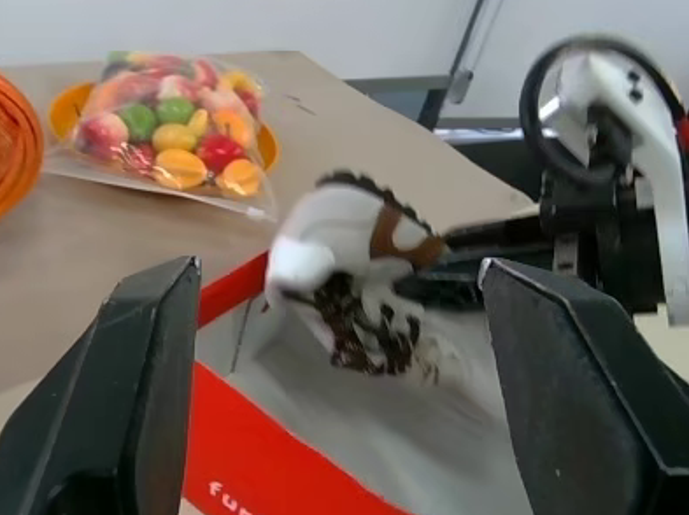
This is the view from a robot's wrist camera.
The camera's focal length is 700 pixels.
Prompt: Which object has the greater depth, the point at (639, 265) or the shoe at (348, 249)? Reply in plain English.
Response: Of the point at (639, 265) and the shoe at (348, 249), the more distant from the viewpoint is the shoe at (348, 249).

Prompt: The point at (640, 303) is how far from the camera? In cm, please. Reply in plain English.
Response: The point at (640, 303) appears at a camera distance of 26.0 cm.

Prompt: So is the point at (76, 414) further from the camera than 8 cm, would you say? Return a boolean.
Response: False

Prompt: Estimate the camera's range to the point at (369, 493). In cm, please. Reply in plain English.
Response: The point at (369, 493) is at a depth of 24.7 cm.

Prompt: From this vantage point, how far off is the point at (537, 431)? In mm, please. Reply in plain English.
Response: Along the camera's viewing axis, the point at (537, 431) is 86 mm out.

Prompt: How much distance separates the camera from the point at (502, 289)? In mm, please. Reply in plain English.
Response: Measured from the camera, the point at (502, 289) is 102 mm away.

